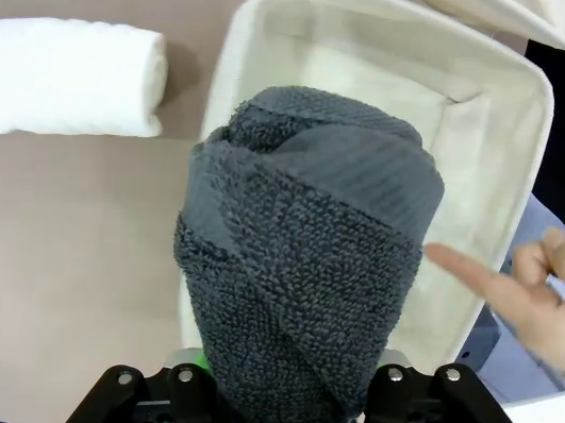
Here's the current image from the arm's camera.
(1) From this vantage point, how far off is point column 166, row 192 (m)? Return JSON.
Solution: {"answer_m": 0.324}
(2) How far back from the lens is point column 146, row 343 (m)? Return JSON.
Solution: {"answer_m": 0.382}
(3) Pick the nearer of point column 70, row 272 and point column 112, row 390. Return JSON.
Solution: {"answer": "point column 112, row 390"}
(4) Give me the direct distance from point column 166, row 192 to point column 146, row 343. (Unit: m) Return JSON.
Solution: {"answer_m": 0.175}
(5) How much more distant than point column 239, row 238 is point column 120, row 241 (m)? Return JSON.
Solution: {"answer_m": 0.249}
